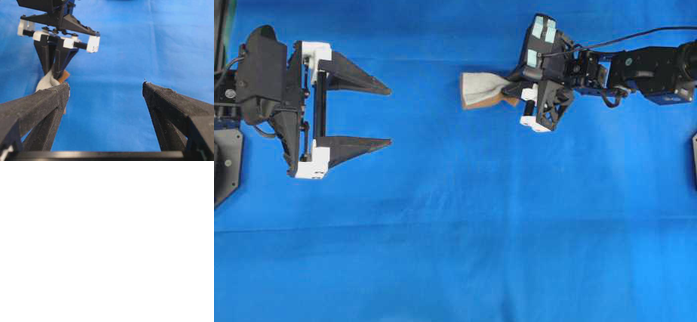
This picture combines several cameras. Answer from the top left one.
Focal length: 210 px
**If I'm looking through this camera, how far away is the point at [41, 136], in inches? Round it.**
around 5 inches

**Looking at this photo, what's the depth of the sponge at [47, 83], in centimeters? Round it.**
around 36 centimeters

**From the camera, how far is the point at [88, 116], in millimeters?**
around 378 millimeters

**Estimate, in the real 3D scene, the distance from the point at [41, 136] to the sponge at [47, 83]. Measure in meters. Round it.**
around 0.24 meters

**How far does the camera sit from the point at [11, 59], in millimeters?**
around 454 millimeters

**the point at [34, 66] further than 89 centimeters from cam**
no

